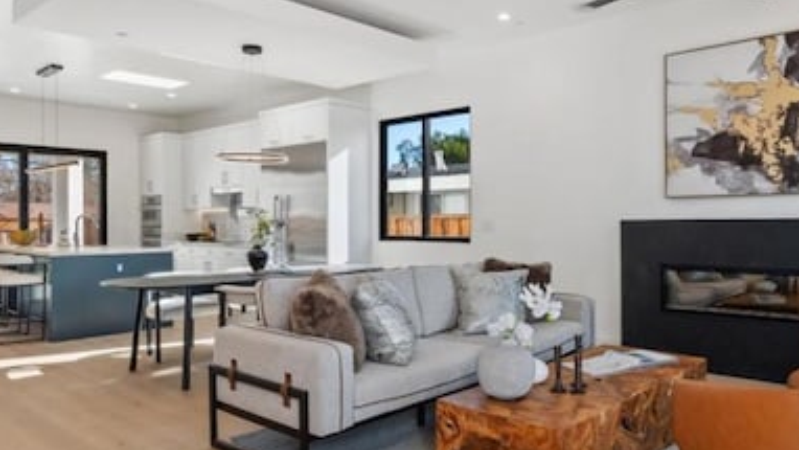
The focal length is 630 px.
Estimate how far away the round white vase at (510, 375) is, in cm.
285.5
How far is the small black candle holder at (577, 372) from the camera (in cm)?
302.0
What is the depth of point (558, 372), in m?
3.034
